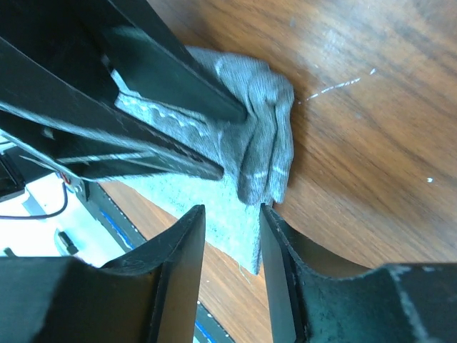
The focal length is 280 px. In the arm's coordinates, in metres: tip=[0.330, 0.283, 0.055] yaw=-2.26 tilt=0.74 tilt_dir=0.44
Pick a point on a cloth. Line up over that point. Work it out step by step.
Cloth: pixel (253, 150)
Spot straight below the gripper: (256, 190)
Error right in the image ≈ -0.007 m
Error up in the image ≈ 0.023 m
Image right, in the arm's axes = (cos(yaw), sin(yaw)) = (cos(-2.26), sin(-2.26)) = (-0.636, -0.772)
Image up, in the arm's axes = (-sin(yaw), cos(yaw)) = (0.772, -0.636)
Move = error right * image right + error up * image up = -0.007 * (-0.636, -0.772) + 0.023 * (0.772, -0.636) = (0.022, -0.009) m
New position = tip + move = (0.330, 0.283) + (0.022, -0.009) = (0.352, 0.274) m
Length of the move = sqrt(0.022^2 + (-0.009)^2) = 0.024 m
Lined up already (within 0.02 m)? 0.024 >= 0.02, so no
